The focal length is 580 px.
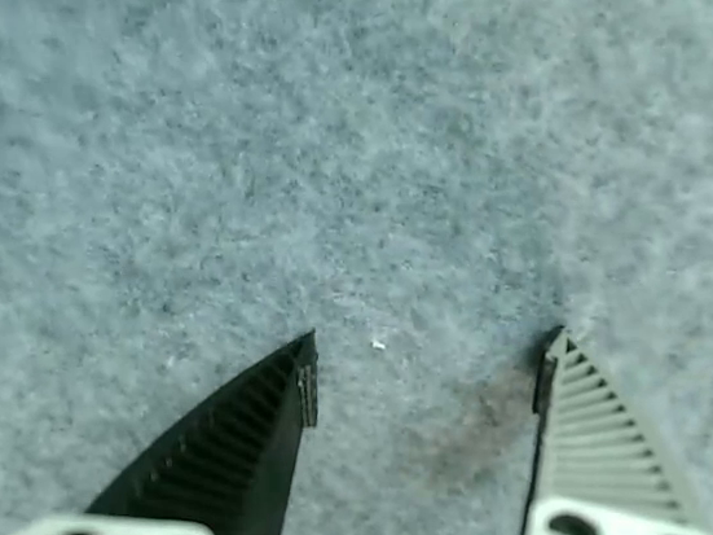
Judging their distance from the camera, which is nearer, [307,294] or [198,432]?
[198,432]

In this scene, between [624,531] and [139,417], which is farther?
[139,417]

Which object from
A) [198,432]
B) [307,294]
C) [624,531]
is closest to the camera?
[624,531]

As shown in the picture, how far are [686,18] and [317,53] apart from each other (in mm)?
62

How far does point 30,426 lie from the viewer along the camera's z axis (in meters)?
0.130

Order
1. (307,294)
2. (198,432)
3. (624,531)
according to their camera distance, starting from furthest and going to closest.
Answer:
(307,294) > (198,432) > (624,531)

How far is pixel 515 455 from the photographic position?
12.8 centimetres

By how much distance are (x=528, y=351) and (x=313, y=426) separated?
0.048m

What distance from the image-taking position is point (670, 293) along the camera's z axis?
115 millimetres

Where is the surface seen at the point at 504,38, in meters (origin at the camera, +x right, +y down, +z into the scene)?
(0.025, -0.039, 0.101)

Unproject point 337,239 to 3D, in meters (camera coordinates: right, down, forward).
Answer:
(-0.004, -0.006, 0.113)

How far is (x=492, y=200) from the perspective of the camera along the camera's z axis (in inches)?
4.33

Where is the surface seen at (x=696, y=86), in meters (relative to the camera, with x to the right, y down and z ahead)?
(0.059, -0.031, 0.102)

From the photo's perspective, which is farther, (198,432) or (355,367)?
(355,367)

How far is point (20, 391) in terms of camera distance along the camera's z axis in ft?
0.416

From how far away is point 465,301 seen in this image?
4.59 inches

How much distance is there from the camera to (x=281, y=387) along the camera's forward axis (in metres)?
0.110

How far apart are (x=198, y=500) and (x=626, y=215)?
0.089 metres

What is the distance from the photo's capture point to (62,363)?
124 mm

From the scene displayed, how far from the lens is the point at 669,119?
10.4cm

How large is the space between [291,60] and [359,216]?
1.21 inches

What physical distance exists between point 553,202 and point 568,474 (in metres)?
0.049

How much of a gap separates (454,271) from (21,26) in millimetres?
90
